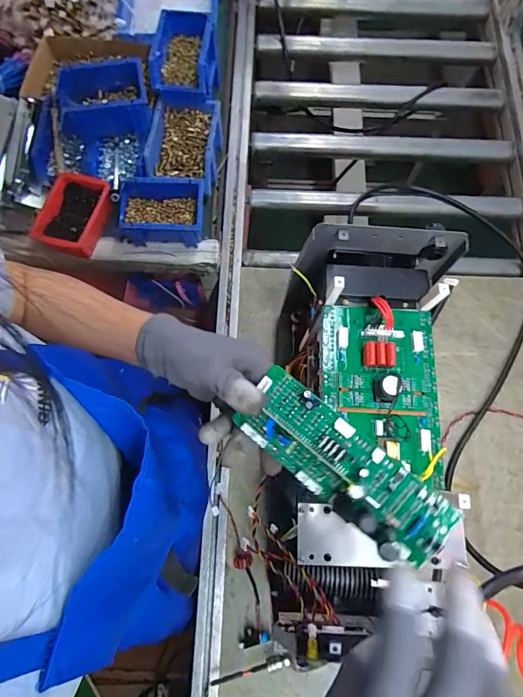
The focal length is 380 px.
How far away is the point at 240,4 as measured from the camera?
3.192ft

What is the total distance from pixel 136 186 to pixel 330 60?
0.648 meters

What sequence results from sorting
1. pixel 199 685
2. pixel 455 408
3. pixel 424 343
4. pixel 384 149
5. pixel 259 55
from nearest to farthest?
pixel 424 343 < pixel 199 685 < pixel 455 408 < pixel 384 149 < pixel 259 55

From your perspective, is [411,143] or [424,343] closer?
[424,343]

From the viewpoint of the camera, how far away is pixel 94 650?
0.824 feet

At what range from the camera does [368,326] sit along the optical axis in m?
0.441

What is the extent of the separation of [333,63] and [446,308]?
71.6 centimetres

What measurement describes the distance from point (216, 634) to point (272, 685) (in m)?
0.104

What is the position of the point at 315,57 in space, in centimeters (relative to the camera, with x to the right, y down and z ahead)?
(13.7, -73.4, 96.7)

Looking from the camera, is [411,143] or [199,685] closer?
[199,685]

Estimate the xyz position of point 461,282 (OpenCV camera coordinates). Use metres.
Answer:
(0.389, -0.129, 0.748)

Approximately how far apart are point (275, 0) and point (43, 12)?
0.551 meters

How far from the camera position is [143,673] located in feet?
2.959

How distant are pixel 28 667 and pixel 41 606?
0.028 meters

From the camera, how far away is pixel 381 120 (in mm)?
1181

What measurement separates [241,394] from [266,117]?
1.180 m

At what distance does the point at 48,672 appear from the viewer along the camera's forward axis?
21.7 centimetres

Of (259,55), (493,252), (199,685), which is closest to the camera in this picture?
(199,685)

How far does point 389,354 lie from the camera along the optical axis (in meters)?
0.428

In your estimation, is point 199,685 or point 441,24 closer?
point 199,685

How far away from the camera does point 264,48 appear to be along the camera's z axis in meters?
0.965

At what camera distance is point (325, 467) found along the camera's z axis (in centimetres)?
30.5

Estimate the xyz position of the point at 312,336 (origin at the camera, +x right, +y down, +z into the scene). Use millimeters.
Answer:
(76, -18, 573)
